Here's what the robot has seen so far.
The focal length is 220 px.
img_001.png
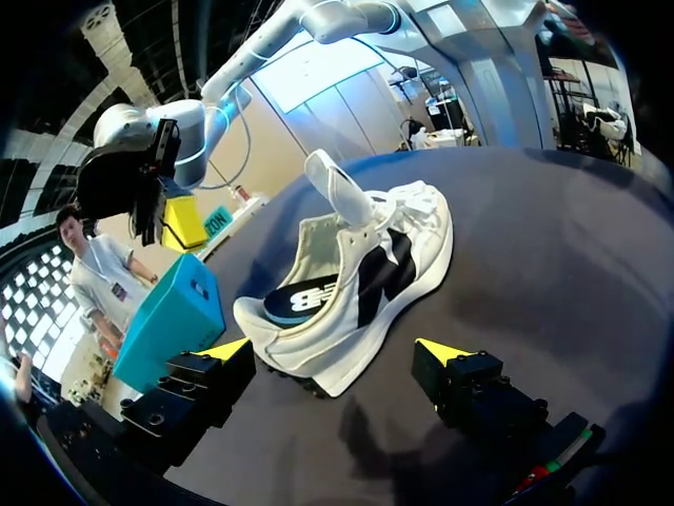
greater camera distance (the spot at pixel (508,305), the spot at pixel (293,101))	spot at pixel (293,101)
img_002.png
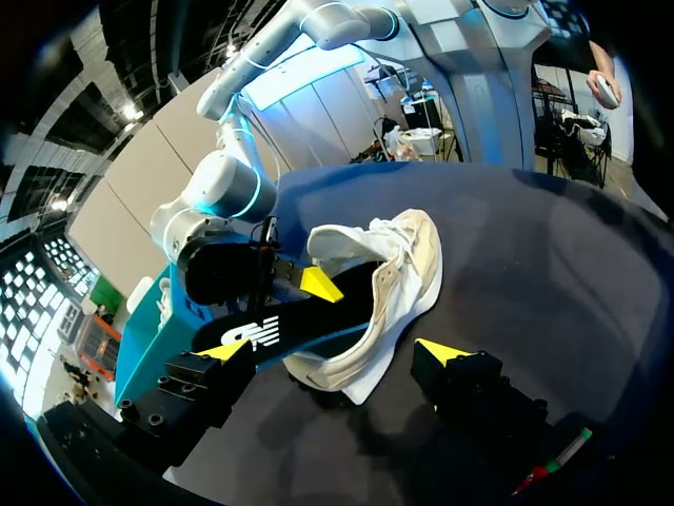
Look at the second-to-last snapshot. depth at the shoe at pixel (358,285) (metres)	0.179
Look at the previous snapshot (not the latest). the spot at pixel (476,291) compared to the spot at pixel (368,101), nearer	spot at pixel (476,291)
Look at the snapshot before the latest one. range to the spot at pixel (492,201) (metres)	0.255
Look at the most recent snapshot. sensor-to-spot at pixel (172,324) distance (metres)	0.293
